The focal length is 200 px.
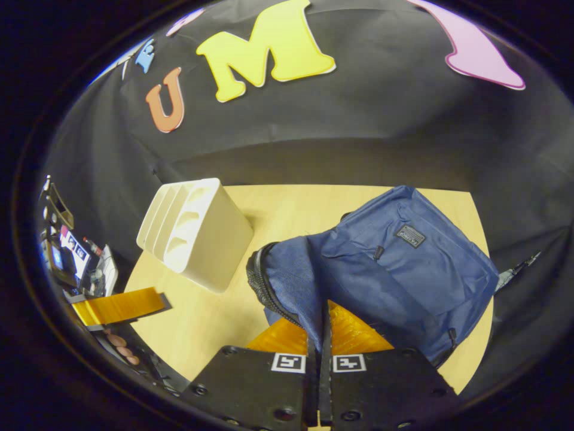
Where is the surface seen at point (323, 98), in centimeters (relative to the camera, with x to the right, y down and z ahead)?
(6.6, -29.2, 35.5)

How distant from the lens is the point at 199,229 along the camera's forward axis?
363mm

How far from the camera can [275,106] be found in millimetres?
412

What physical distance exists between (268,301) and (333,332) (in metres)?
0.052

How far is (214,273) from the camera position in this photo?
409 millimetres

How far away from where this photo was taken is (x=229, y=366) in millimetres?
59

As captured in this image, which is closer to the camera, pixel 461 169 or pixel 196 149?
pixel 461 169

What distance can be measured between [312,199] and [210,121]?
434mm

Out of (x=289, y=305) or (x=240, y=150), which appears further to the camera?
(x=240, y=150)

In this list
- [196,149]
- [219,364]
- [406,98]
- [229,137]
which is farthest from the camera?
[196,149]

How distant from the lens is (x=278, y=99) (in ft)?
1.296

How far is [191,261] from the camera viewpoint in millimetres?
344

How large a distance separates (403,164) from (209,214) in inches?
18.06

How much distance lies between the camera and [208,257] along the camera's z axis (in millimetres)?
389

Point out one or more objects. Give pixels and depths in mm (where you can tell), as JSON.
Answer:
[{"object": "table", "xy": [201, 317], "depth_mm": 432}, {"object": "bag", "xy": [404, 269]}]

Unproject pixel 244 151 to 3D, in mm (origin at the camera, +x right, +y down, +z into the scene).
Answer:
(-136, -228, 579)

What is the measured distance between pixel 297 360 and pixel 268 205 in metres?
0.566

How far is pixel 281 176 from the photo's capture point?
62.4 cm
